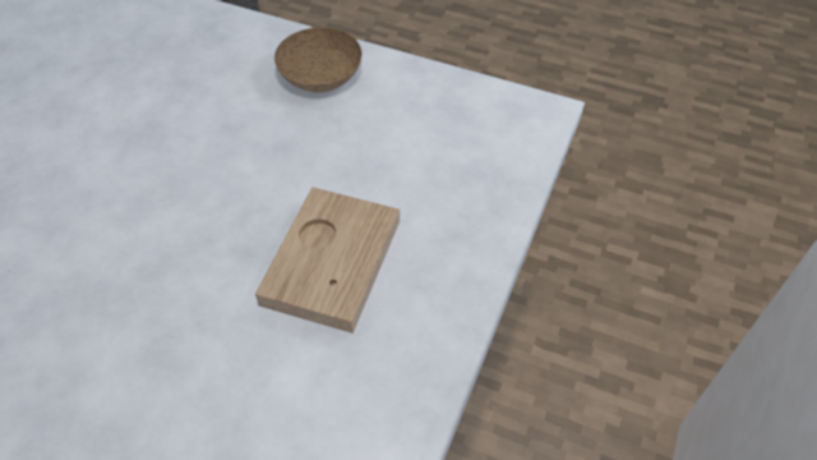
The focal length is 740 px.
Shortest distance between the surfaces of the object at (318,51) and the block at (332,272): 155 millimeters
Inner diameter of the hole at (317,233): 40 millimeters
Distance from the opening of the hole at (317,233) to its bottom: 9 millimeters
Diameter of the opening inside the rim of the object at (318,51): 108 millimeters
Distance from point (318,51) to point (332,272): 361 millimeters
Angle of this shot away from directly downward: 37°
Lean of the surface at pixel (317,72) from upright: 90°
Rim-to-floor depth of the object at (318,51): 23 millimeters
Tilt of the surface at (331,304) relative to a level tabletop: 0°
